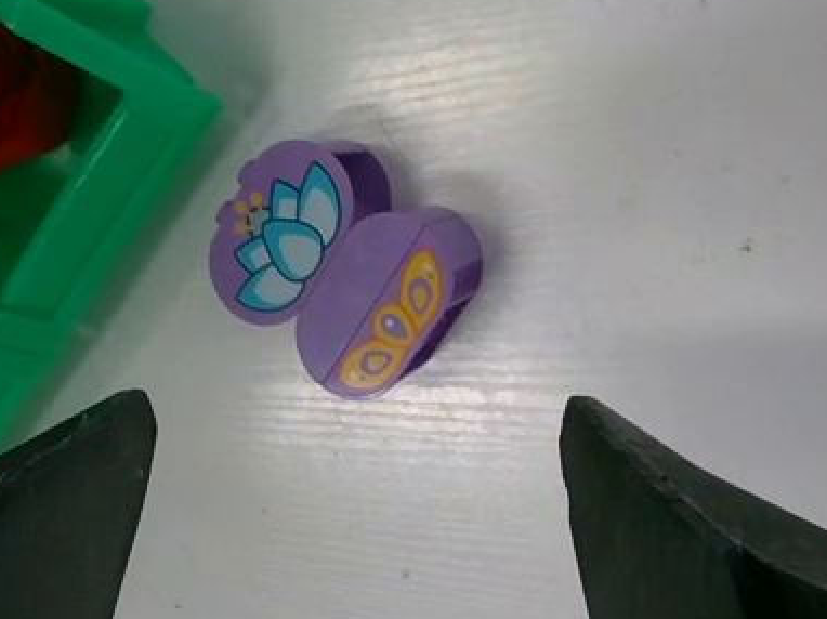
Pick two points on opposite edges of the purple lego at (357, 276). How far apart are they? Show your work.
True size ~ 7.9 cm
Endpoints: (239, 191), (441, 337)
Size in pixels = sqrt((441 - 239)**2 + (337 - 191)**2) = 249 px
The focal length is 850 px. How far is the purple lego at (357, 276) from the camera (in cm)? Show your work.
Distance from the camera = focal length * true size / size in pixels = 850 * 7.9 / 249 = 27.0 cm
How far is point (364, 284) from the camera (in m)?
0.26
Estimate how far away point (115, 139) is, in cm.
27.0
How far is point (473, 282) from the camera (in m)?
0.27
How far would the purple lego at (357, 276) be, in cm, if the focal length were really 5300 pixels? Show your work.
Distance from the camera = focal length * true size / size in pixels = 5300 * 7.9 / 249 = 168.2 cm
